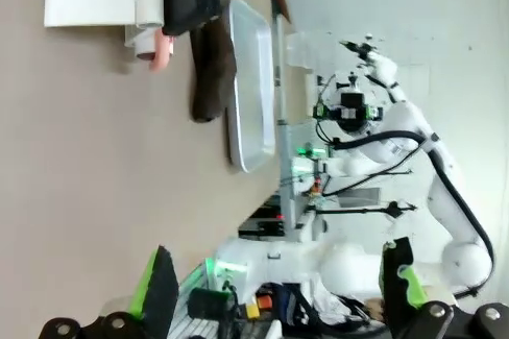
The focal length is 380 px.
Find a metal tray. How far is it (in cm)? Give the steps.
Pixel: (252, 107)
Edges: (246, 4), (254, 170)
Span in pixels = √((254 - 246)² + (170 - 4)²) = 166 px
Physical span ≈ 35.4 cm
Distance from the camera = focal length × physical span / span in pixels = 380 × 35.4 / 166 = 81.0 cm
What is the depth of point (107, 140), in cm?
38.6
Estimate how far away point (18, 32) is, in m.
0.27
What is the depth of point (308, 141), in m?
2.54
